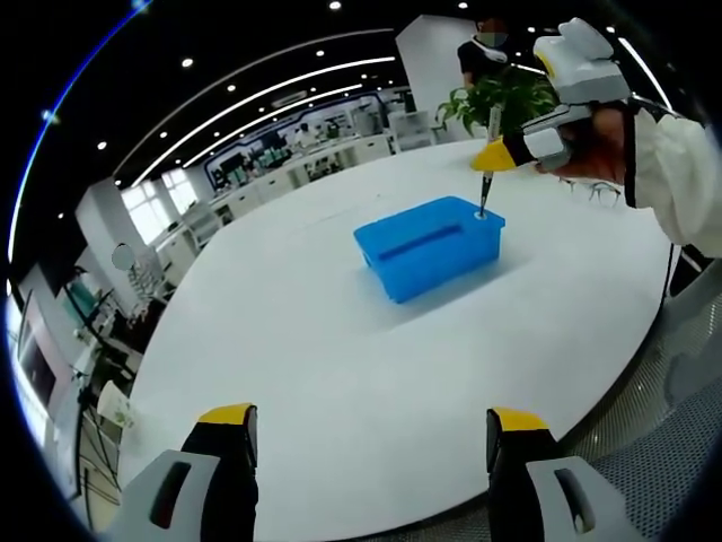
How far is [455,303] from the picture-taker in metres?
0.244

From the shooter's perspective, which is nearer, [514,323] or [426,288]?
[514,323]

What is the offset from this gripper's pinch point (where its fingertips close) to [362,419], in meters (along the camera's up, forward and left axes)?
(-0.045, 0.062, 0.013)

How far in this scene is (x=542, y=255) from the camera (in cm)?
25.7

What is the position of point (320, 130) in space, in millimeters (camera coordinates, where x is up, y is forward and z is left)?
(3703, 4380, 1216)

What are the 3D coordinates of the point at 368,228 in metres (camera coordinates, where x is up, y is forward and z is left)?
(0.089, 0.316, 0.009)

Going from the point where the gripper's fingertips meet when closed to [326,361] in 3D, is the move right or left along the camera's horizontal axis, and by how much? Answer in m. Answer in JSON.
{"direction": "left", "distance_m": 0.052}

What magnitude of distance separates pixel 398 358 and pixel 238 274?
0.413 m

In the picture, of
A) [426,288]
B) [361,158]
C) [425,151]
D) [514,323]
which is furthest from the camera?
[361,158]

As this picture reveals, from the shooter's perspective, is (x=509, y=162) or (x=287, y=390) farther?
(x=287, y=390)

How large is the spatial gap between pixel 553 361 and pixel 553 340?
24 millimetres

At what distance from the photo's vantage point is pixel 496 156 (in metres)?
0.158

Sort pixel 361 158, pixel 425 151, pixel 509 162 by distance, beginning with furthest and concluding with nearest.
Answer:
pixel 361 158 > pixel 425 151 > pixel 509 162

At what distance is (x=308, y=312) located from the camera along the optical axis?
0.299 m

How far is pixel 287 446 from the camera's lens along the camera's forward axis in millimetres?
170

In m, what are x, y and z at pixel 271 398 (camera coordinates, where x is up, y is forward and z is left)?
(-0.107, 0.213, 0.107)

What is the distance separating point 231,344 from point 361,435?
0.768ft

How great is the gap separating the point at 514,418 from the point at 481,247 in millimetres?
216

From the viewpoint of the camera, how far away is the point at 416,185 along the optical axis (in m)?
0.556

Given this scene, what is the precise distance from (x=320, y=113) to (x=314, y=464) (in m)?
5.988

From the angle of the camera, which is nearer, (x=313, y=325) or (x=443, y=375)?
(x=443, y=375)

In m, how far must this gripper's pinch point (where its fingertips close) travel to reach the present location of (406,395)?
0.077

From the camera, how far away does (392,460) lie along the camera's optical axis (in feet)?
0.480

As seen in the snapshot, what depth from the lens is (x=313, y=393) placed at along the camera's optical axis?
8.20 inches

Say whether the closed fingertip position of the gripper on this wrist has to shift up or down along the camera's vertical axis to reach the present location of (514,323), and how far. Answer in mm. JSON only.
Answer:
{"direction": "up", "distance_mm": 30}

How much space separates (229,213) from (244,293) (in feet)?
8.582

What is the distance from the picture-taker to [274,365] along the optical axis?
0.246 m
